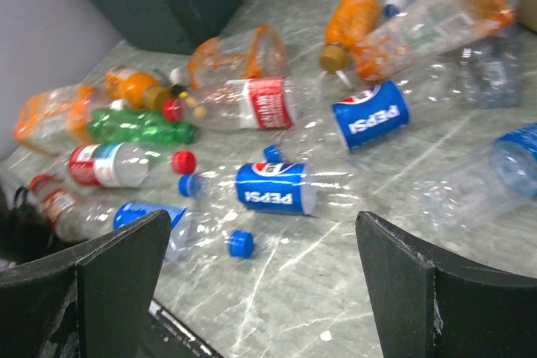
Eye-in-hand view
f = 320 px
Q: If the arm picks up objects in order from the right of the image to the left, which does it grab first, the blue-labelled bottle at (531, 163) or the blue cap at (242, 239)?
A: the blue-labelled bottle
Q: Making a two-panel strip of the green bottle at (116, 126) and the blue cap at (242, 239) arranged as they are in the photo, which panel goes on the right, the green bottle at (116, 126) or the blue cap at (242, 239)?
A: the blue cap
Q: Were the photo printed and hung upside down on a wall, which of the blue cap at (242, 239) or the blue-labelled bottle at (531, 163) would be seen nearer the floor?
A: the blue-labelled bottle
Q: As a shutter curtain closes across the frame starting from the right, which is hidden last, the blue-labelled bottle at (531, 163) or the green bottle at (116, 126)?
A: the green bottle
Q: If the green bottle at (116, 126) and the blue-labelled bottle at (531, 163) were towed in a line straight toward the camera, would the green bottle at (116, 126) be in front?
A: no
